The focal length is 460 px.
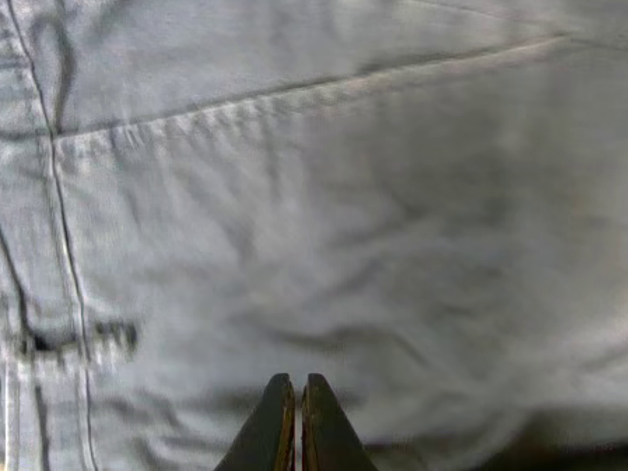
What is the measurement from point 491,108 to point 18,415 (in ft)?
0.665

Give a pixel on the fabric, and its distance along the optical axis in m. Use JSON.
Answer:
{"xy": [316, 193], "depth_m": 0.156}

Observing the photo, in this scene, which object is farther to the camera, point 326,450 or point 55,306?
point 55,306

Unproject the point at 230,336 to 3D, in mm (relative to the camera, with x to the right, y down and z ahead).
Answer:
(-32, 38, 170)

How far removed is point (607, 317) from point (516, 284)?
6.3 cm

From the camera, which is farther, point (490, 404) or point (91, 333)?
point (490, 404)

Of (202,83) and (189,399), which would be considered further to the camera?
(189,399)

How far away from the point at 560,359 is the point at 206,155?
7.63 inches

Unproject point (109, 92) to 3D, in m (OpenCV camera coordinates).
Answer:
(-0.058, -0.041, 0.127)

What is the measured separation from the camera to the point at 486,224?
179 millimetres

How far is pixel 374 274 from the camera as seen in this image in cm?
17.6

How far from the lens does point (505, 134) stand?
0.544ft

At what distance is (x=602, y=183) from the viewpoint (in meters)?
0.187

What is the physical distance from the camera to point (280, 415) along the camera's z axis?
0.073m

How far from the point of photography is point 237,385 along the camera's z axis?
7.12 inches

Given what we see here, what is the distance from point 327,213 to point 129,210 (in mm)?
66

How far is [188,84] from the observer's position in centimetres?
13.2

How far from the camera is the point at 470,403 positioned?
218mm
